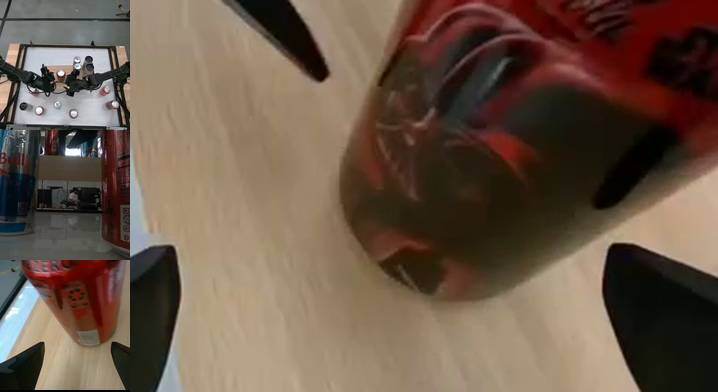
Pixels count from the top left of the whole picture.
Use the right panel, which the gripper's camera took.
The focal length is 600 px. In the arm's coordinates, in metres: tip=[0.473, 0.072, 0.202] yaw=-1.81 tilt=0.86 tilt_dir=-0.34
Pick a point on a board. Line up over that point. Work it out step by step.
Board: pixel (285, 220)
Going straight down, the gripper lands at: (353, 350)
Gap right in the picture ≈ -0.020 m
Gap up in the picture ≈ 0.035 m
Picture right, in the arm's axes = (cos(yaw), sin(yaw)) = (cos(-1.81), sin(-1.81)) = (-0.237, -0.972)
Picture up, in the arm's axes = (-sin(yaw), cos(yaw)) = (0.972, -0.237)
Move = gap right × picture right + gap up × picture up = -0.020 × (-0.237, -0.972) + 0.035 × (0.972, -0.237) = (0.039, 0.011) m
Target = tip + move = (0.473, 0.072) + (0.039, 0.011) = (0.512, 0.083) m
Distance to move = √(0.039² + 0.011²) = 0.041 m
Already lined up (within 0.02 m)? 0.041 ≥ 0.02, so no
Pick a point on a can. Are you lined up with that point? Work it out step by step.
Can: pixel (616, 70)
Going straight down, the gripper lands at: (353, 350)
Gap right in the picture ≈ 0.027 m
Gap up in the picture ≈ 0.022 m
Picture right, in the arm's axes = (cos(yaw), sin(yaw)) = (cos(-1.81), sin(-1.81)) = (-0.237, -0.972)
Picture up, in the arm's axes = (-sin(yaw), cos(yaw)) = (0.972, -0.237)
Move = gap right × picture right + gap up × picture up = 0.027 × (-0.237, -0.972) + 0.022 × (0.972, -0.237) = (0.015, -0.031) m
Target = tip + move = (0.473, 0.072) + (0.015, -0.031) = (0.488, 0.041) m
Distance to move = √(0.015² + (-0.031)²) = 0.034 m
Lined up (within 0.02 m)? 0.034 ≥ 0.02, so no
